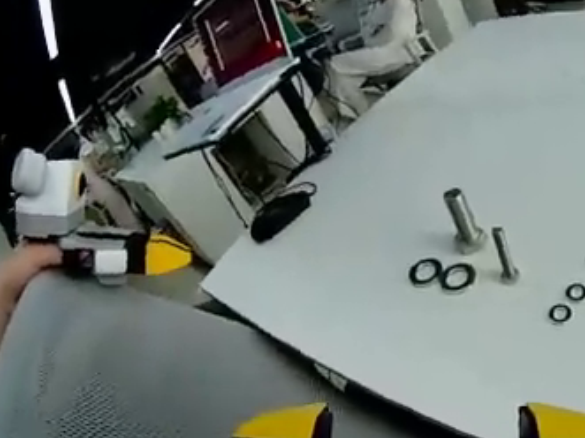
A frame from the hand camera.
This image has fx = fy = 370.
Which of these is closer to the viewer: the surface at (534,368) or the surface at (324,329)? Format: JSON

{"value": "surface at (534,368)"}

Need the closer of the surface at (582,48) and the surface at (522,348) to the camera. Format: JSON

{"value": "surface at (522,348)"}

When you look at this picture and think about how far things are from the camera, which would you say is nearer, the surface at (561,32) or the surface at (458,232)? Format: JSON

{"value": "surface at (458,232)"}

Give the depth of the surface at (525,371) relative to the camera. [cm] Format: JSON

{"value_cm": 22.0}

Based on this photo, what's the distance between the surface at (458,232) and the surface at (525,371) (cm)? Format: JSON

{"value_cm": 15.9}

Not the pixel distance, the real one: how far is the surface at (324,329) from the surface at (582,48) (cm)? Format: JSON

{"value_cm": 76.2}

